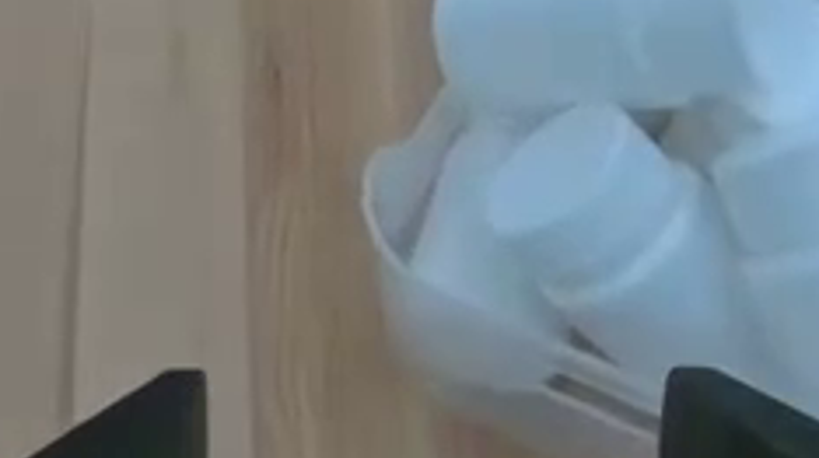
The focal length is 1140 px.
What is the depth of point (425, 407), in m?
0.281
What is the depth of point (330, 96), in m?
0.321
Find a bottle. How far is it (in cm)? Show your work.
Pixel: (600, 211)
Opposite edges: (564, 312), (705, 197)
Apparent span = √((705 - 564)² + (312 - 197)²) = 182 px
True span ≈ 3.7 cm
Depth = focal length × true span / apparent span = 1140 × 3.7 / 182 = 23.2 cm
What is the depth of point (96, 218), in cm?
30.3
